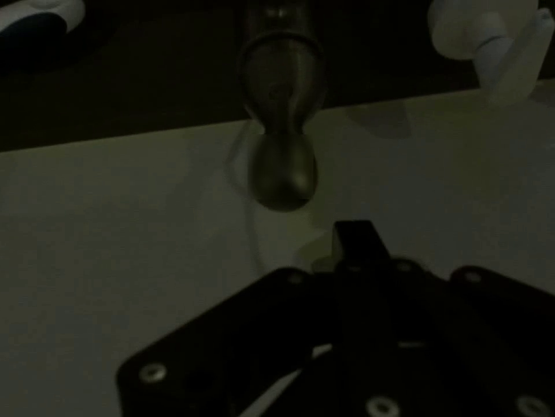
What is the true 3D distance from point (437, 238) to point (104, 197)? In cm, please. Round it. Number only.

26

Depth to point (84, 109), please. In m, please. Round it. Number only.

0.36

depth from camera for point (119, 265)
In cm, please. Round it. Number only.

33

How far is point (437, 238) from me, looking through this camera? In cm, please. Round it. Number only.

30

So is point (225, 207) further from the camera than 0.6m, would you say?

nope

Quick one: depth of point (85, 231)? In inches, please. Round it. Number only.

13

